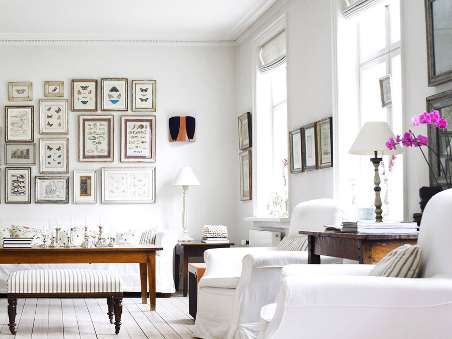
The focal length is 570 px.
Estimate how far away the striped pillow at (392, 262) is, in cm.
223.4
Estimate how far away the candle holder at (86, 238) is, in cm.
515.6
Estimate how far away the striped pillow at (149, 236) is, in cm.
647.7
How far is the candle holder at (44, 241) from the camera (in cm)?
506.2
